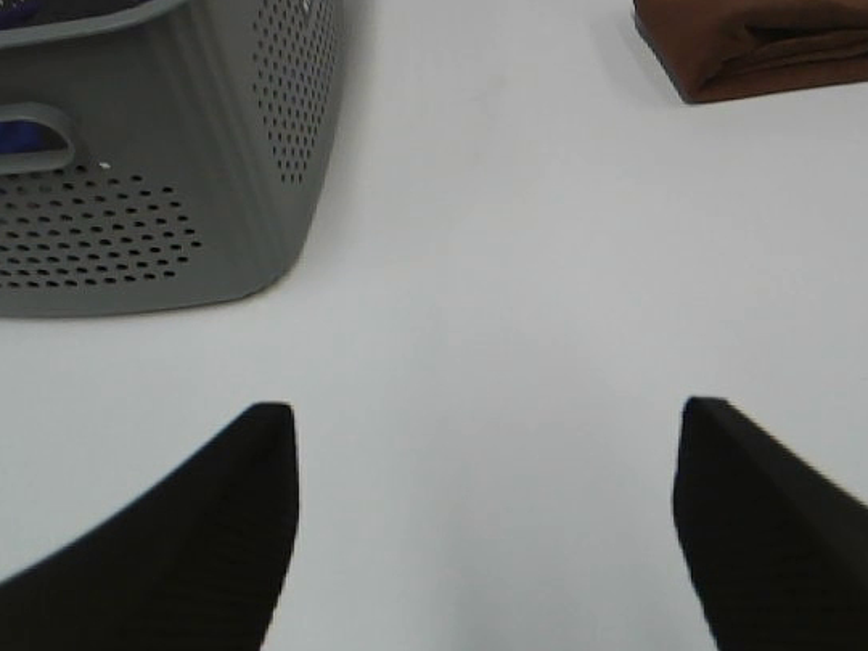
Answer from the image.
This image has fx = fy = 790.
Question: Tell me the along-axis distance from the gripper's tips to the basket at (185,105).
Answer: 22.7 centimeters.

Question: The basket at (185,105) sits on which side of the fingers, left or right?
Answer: Left.

